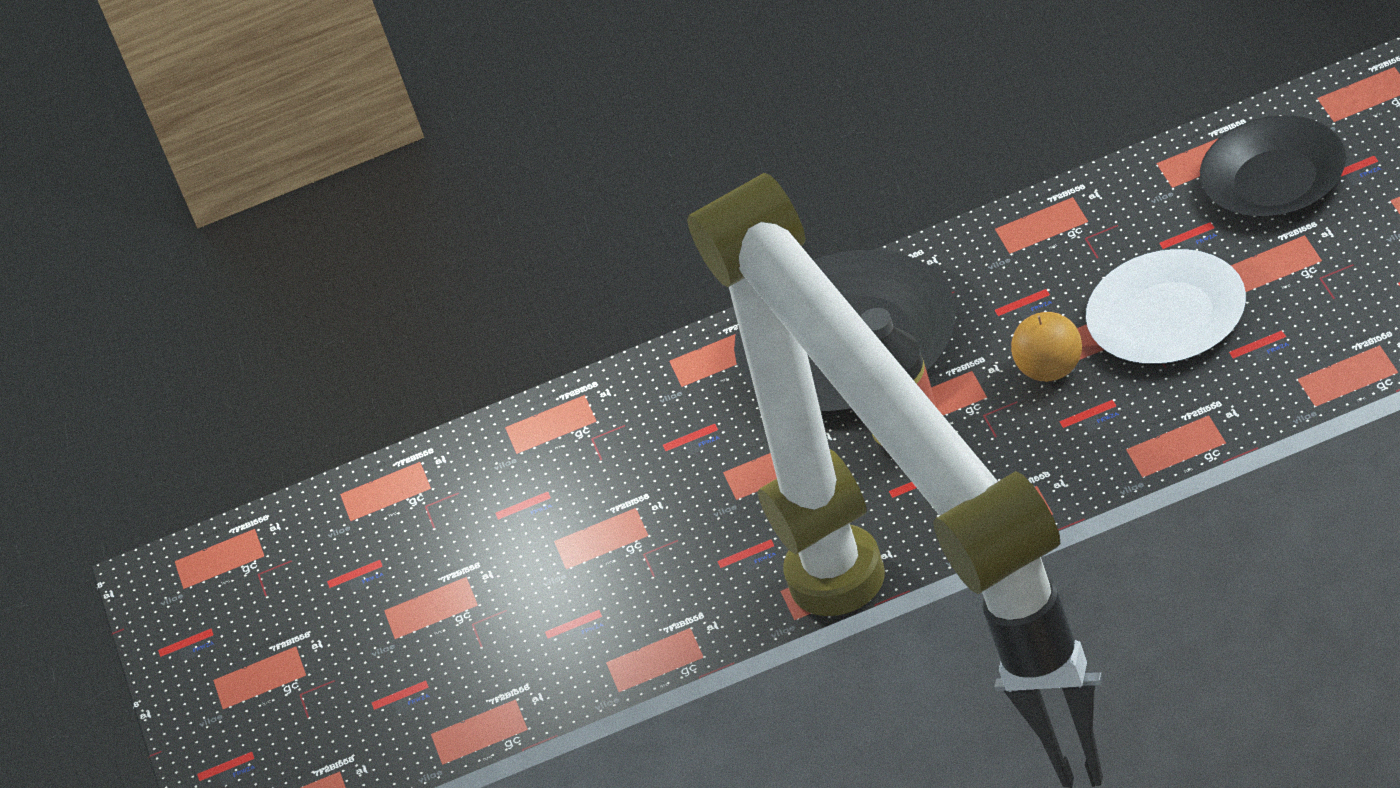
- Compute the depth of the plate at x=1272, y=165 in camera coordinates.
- approx. 4.24 m
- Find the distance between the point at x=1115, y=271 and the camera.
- approx. 4.17 m
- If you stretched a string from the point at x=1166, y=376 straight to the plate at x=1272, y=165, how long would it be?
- approx. 0.29 m
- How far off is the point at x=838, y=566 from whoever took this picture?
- approx. 3.94 m
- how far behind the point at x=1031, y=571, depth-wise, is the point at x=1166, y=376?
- approx. 0.70 m
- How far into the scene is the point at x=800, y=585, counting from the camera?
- approx. 3.95 m
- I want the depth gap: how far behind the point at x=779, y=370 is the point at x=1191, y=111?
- approx. 1.88 m
